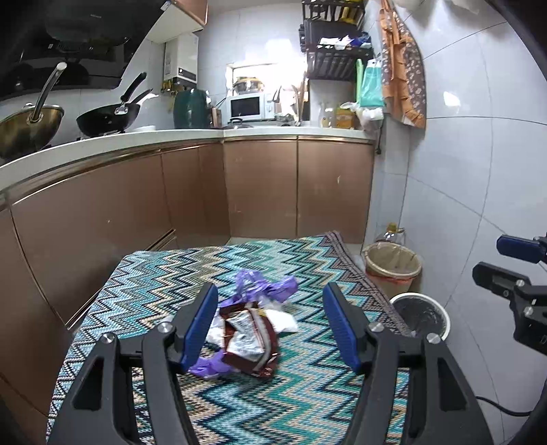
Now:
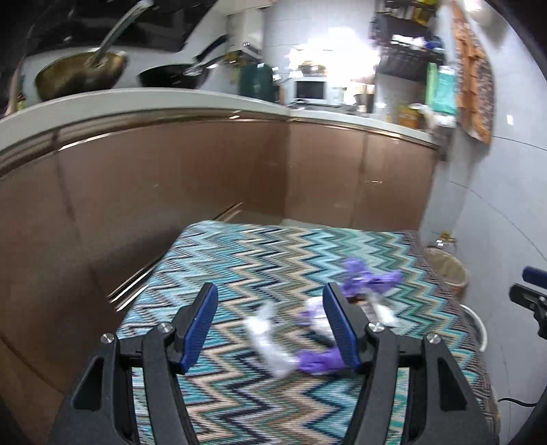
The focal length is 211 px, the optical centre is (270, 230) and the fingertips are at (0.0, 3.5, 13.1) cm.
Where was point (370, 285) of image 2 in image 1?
[263, 294]
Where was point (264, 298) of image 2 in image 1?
[173, 314]
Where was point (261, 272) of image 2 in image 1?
[174, 292]
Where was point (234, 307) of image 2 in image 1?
[148, 323]
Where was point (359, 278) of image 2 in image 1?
[252, 288]
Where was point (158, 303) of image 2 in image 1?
[96, 324]
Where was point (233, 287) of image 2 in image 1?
[150, 307]
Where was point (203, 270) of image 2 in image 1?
[129, 295]
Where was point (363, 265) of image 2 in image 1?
[260, 275]
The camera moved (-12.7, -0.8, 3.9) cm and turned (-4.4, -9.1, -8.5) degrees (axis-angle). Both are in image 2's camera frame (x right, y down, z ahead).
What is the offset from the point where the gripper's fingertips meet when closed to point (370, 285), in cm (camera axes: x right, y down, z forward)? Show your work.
In image 1: (263, 294)
Lens distortion: too large to triangulate
Depth by eye ≈ 29.7 cm
Right of the camera ≈ 15.8 cm
Down from the camera ≈ 8.7 cm
Offset = (right, down, depth) − fingertips = (15.8, 8.7, 29.7) − (0.0, 3.5, 13.1) = (15.8, 5.2, 16.6) cm
Between the fingers? no
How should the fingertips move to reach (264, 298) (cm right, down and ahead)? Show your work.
In image 1: (173, 314)
Lens distortion: too large to triangulate
Depth by eye ≈ 31.8 cm
Right of the camera ≈ -0.9 cm
Down from the camera ≈ 10.7 cm
Offset = (right, down, depth) − fingertips = (-0.9, 10.7, 31.8) − (0.0, 3.5, 13.1) = (-0.9, 7.2, 18.7) cm
Between the fingers? no
